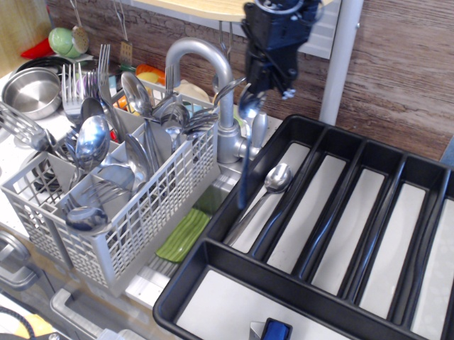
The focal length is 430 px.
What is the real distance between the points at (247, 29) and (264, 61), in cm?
4.9
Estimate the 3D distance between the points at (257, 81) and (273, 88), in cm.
3.4
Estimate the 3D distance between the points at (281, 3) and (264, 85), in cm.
10.5
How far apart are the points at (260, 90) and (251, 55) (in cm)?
4.0
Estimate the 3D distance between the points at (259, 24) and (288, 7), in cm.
3.6
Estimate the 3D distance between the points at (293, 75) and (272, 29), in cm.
4.3
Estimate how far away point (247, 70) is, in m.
0.437
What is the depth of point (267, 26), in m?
0.368
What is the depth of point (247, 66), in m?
0.432
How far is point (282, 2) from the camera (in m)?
0.344
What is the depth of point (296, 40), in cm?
39.3
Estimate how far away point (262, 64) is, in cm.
40.1
